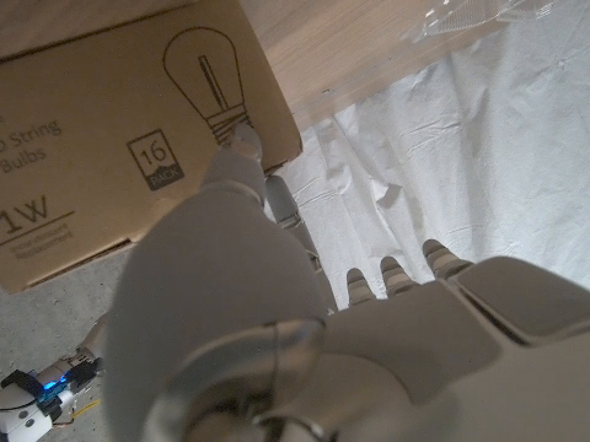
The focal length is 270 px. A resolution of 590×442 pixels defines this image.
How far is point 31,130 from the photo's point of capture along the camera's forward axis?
5.16 inches

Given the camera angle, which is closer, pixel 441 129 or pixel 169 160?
pixel 169 160

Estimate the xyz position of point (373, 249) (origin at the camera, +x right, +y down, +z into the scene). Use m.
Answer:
(0.219, 0.075, 0.735)

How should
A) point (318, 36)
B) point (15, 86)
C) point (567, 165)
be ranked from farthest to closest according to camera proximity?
point (567, 165)
point (318, 36)
point (15, 86)

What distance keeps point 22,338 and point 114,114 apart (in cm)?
85.6

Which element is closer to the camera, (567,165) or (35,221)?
(35,221)

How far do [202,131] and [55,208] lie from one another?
7.2cm

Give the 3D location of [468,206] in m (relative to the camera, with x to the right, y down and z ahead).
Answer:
(0.407, -0.030, 0.600)

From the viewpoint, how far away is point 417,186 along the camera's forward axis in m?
0.64

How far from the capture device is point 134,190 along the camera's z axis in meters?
0.14

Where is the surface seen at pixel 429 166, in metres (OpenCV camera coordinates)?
(0.319, -0.118, 0.619)

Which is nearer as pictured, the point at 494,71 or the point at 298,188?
the point at 494,71

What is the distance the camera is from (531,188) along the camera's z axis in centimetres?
53.5

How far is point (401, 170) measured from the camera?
650 mm

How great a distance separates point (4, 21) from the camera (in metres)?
0.11

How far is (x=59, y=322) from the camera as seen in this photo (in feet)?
2.42

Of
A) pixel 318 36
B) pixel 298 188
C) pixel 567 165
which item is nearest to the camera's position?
pixel 318 36

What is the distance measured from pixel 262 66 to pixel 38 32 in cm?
8.7

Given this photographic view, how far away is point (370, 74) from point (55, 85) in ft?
1.33

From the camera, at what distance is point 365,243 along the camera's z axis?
74.0 cm

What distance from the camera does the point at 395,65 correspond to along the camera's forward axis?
44.7 cm

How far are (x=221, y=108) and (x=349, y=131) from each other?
0.59 metres

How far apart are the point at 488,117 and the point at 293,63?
50.3cm
